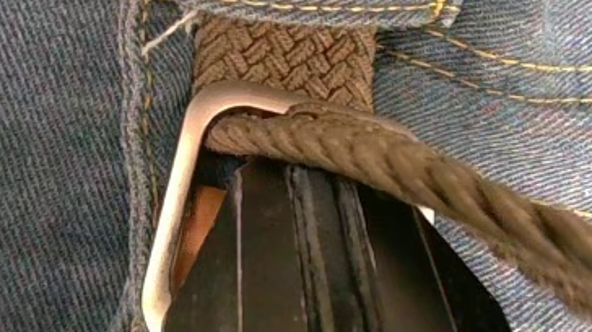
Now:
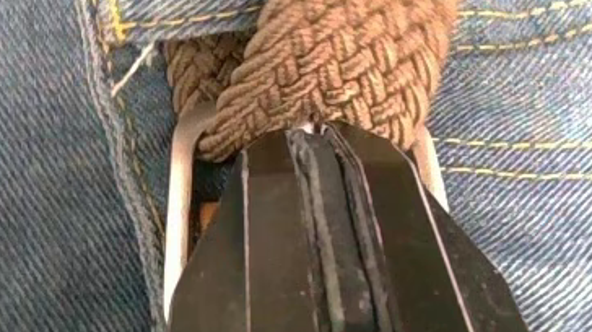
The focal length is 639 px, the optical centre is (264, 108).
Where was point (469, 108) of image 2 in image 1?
[480, 147]
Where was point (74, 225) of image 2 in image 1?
[73, 164]
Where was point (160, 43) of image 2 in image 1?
[204, 13]
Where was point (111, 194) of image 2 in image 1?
[115, 142]
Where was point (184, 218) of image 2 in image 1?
[184, 202]
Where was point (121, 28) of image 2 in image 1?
out of view
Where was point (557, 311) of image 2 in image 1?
out of view
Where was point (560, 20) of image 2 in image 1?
out of view
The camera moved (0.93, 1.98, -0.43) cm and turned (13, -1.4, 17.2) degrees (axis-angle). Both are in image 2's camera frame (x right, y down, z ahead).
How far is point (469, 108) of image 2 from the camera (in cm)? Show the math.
Match in image 1: (480, 147)
Lens distortion: small
With the camera's turn undone = (480, 147) rotated by (-13, 1.4, -17.2) degrees = (528, 224)
Disparity in y = 224 - 108 = 116 px
Pixels from centre = 224 - 108 = 116 px
Depth = (focal length × move down - pixels from centre × move ahead) / disparity = (639 × 1.98 - 116 × (-0.43)) / 116 = (1265.22 - (-49.88)) / 116 = 1315.1 / 116 = 11.3 cm
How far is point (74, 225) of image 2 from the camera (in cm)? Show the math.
Match in image 1: (73, 164)
Lens distortion: small
With the camera's turn undone = (73, 164) rotated by (-13, 1.4, -17.2) degrees = (128, 368)
Disparity in y = 368 - 225 = 143 px
Pixels from centre = 368 - 108 = 260 px
Depth = (focal length × move down - pixels from centre × move ahead) / disparity = (639 × 1.98 - 260 × (-0.43)) / 143 = (1265.22 - (-111.8)) / 143 = 1377.02 / 143 = 9.6 cm
